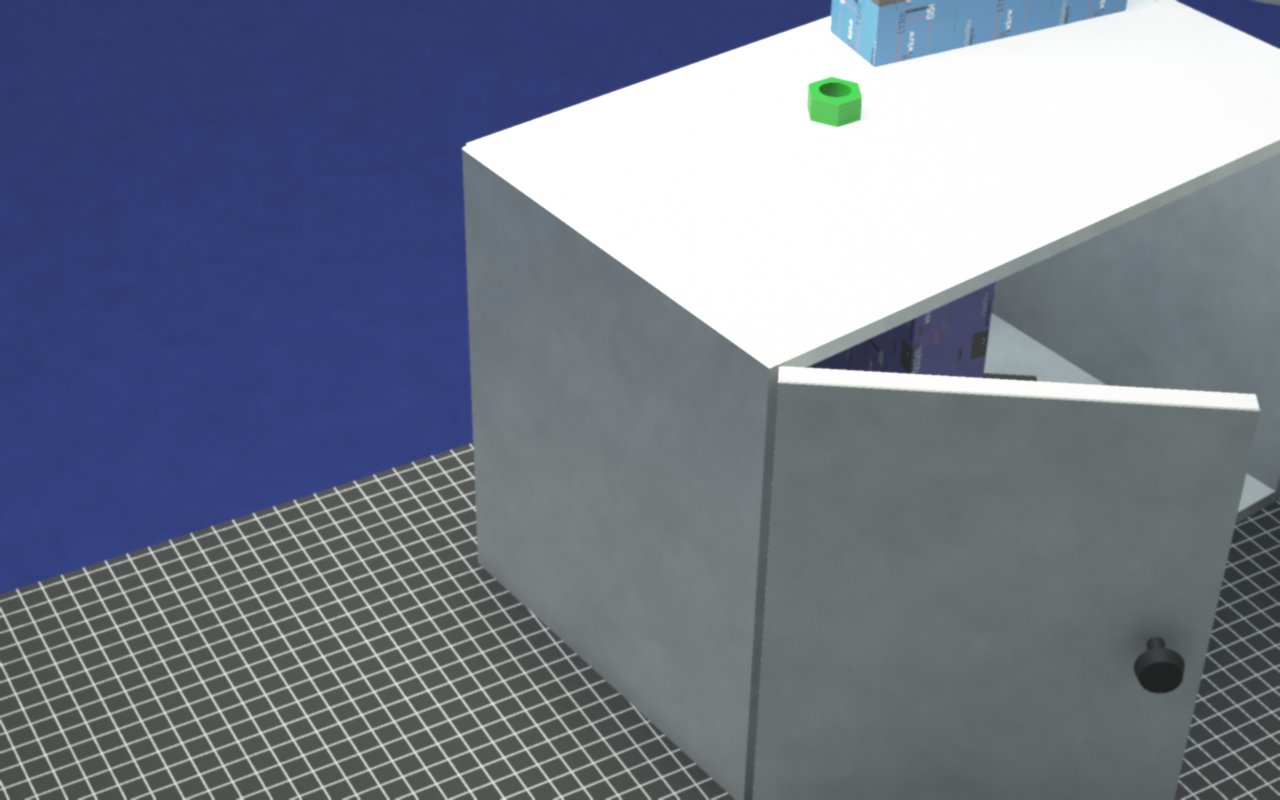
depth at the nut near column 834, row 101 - 1.37 metres.
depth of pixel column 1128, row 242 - 1.63 metres.
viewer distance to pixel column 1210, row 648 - 1.48 metres.
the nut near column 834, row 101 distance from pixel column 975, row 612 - 0.34 metres.
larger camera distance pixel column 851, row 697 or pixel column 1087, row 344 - Pixel column 1087, row 344.
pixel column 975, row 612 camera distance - 1.24 metres.
